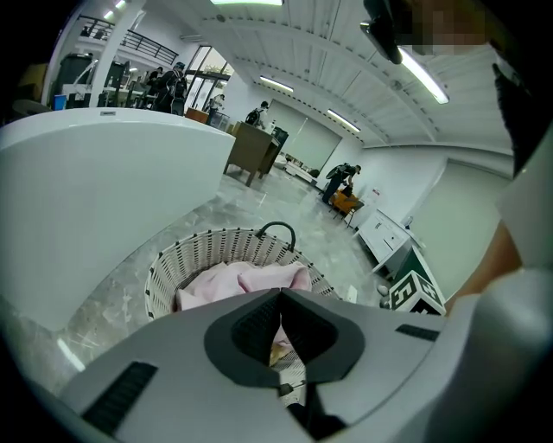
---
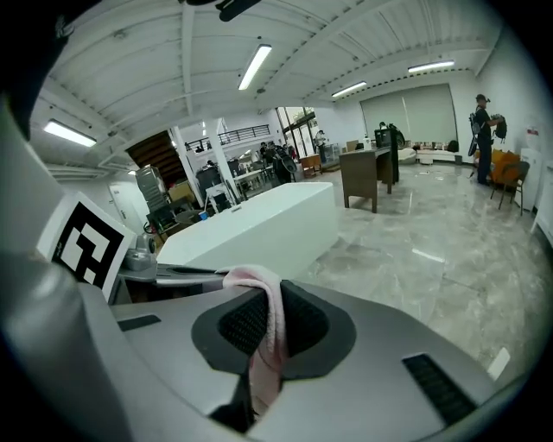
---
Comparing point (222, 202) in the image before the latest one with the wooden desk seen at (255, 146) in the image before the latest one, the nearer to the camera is point (222, 202) in the image before the latest one.
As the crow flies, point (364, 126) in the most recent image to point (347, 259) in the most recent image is five hundred twenty-two centimetres.
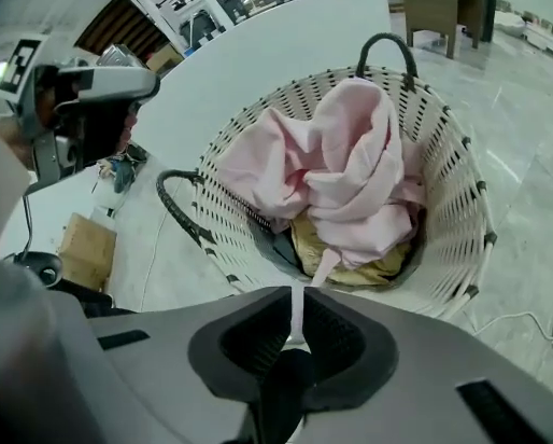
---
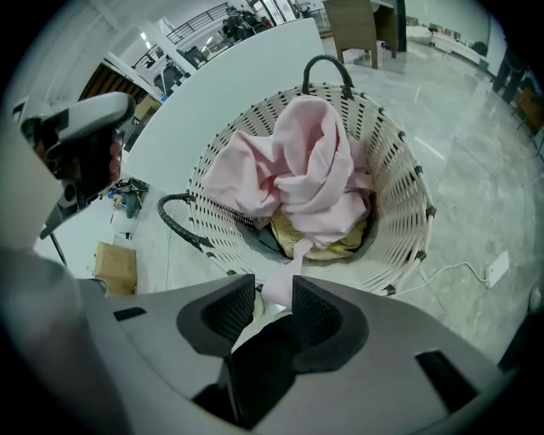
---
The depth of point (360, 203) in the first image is two hundred seventy-eight centimetres.
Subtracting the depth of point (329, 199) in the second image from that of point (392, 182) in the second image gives ninety-five centimetres.
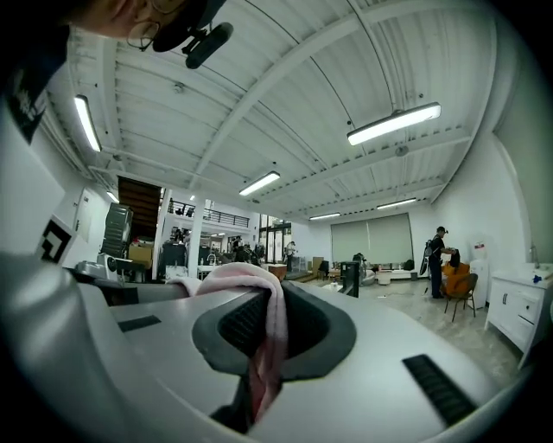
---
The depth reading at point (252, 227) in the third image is thirty-three centimetres.
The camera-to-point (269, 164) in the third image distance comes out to twenty-five centimetres.
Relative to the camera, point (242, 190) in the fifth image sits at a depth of two hundred eighty-five centimetres.
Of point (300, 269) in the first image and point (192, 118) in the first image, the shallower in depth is point (300, 269) in the first image.
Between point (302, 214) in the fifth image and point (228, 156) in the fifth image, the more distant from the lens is point (302, 214) in the fifth image.
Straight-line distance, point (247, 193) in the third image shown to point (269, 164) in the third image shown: seven centimetres.
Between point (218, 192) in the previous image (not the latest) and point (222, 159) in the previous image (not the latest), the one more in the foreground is point (222, 159) in the previous image (not the latest).
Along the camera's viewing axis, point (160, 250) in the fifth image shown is two hundred eighty-three centimetres out.
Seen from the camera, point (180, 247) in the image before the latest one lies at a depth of ninety-seven centimetres.
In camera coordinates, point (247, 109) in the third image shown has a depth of thirty-three centimetres.
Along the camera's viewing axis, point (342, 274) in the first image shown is one hundred twenty-two centimetres out.
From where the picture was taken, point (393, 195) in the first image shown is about two hundred forty-four centimetres away.
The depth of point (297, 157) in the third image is twenty-four centimetres.
